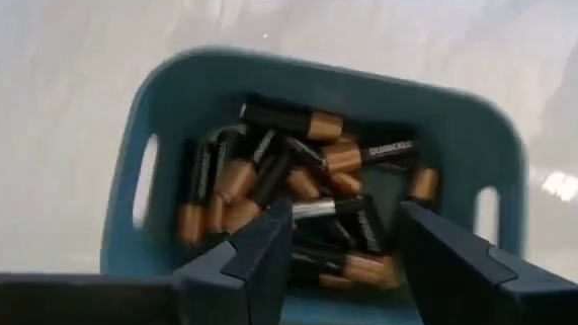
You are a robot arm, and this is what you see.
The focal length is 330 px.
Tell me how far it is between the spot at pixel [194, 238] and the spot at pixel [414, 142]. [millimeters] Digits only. 117
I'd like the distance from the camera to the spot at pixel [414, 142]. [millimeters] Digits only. 164
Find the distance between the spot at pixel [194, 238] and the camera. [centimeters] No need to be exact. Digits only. 15
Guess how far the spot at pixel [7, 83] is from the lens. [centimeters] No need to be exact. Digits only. 17
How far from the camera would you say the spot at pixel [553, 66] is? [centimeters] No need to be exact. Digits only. 21
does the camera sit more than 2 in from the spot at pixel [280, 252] yep
